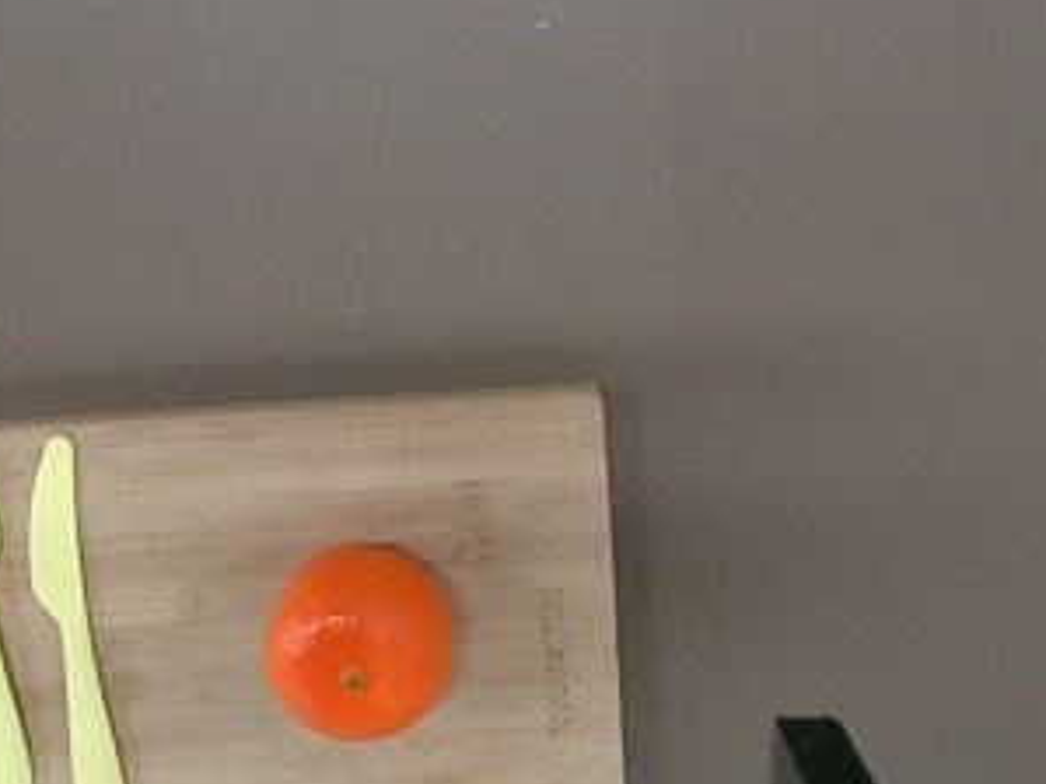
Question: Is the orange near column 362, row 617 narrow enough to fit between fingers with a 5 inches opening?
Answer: yes

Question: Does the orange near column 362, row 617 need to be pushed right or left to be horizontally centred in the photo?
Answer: right

